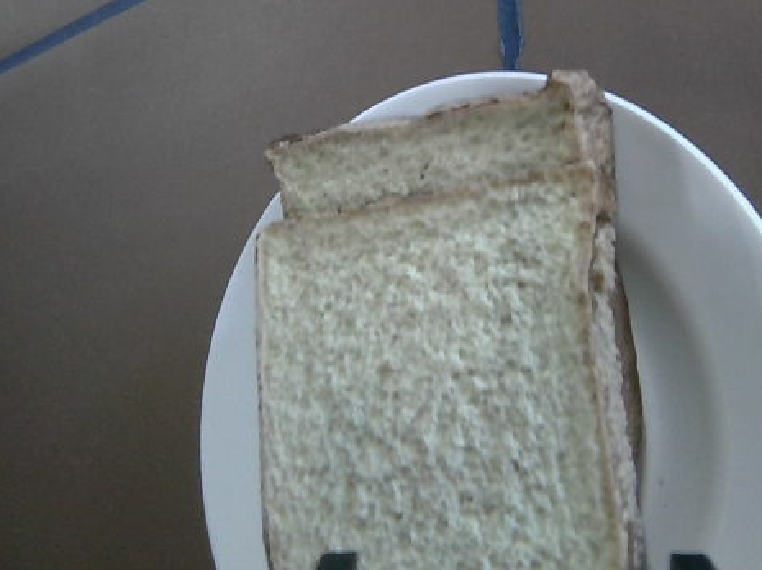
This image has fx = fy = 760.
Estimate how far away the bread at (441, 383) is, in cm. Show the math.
Physical size ≈ 9.5 cm
Opposite edges: (261, 402), (618, 366)
Apparent size = √((618 − 261)² + (402 − 366)²) = 359 px
Distance = focal length × physical size ÷ apparent size = 760 × 9.5 ÷ 359 = 20.1 cm
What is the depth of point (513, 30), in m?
0.264
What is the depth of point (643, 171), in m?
0.193
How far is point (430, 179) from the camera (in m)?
0.209
